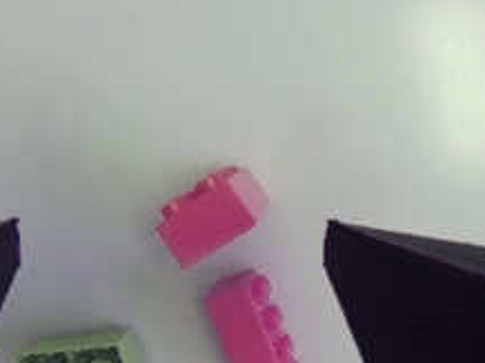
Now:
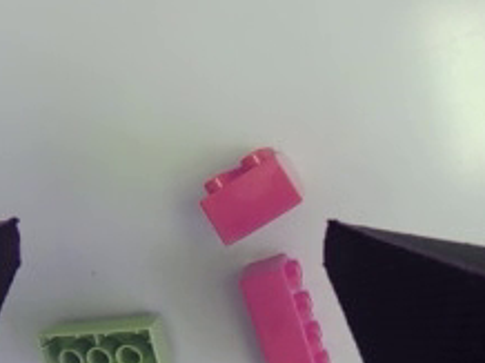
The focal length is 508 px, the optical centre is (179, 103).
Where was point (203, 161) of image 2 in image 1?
[168, 181]
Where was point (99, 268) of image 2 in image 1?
[71, 286]
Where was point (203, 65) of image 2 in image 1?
[166, 84]
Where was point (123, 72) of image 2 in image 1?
[88, 92]
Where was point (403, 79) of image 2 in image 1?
[368, 92]
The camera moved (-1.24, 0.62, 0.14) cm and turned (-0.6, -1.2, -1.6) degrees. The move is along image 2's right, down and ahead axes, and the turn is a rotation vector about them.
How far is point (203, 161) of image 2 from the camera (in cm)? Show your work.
Same point in image 1: (168, 181)
Lens distortion: small
Corrected for the turn = (168, 181) rotated by (0.6, 1.2, 1.6) degrees = (177, 175)
Parallax in x = 177 - 203 = -26 px
Pixels from centre = 177 - 179 = -2 px
Depth = (focal length × move right - pixels from centre × move ahead) / parallax = (508 × (-1.24) - (-2) × 0.14) / (-26) = (-629.92 - (-0.28)) / (-26) = -629.64 / (-26) = 24.2 cm
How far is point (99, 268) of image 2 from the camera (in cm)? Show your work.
Same point in image 1: (71, 286)
Lens distortion: too large to triangulate
Depth by eye ≈ 24.7 cm
